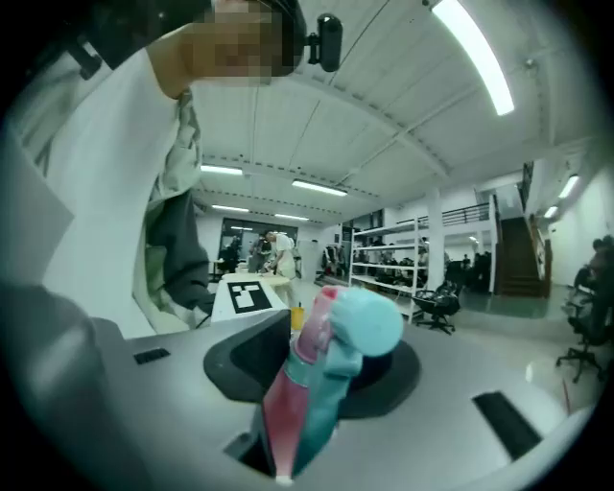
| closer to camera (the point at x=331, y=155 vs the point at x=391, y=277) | the point at x=331, y=155 |
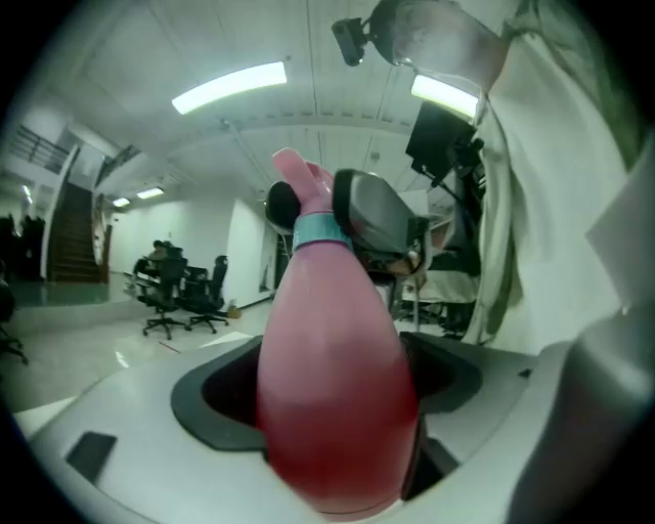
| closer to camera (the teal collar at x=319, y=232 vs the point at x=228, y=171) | the teal collar at x=319, y=232 |
